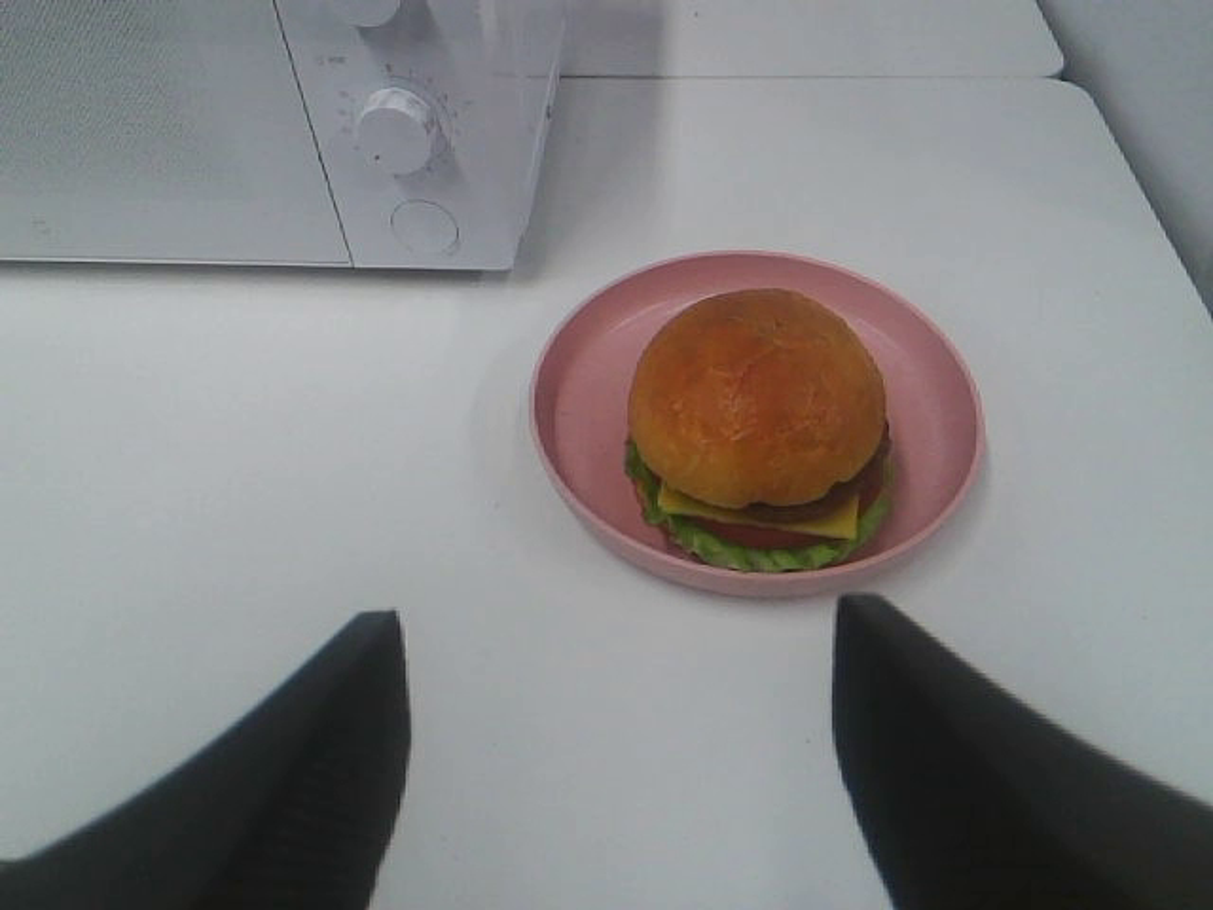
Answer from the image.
The breadth of the pink plate is about 0.203 m.
To grasp the burger, the gripper must open about 0.102 m.
The nearer to the camera, of the pink plate and the burger, is the burger.
Measured from the camera, the microwave is 0.469 m away.
